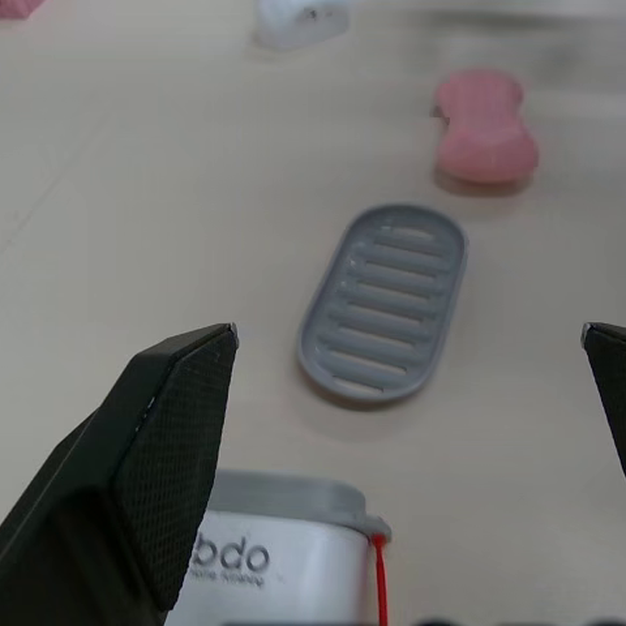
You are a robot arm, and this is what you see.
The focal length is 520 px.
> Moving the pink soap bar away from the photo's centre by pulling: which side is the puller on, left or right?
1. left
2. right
2. right
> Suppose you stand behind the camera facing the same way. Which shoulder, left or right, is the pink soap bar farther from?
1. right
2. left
2. left
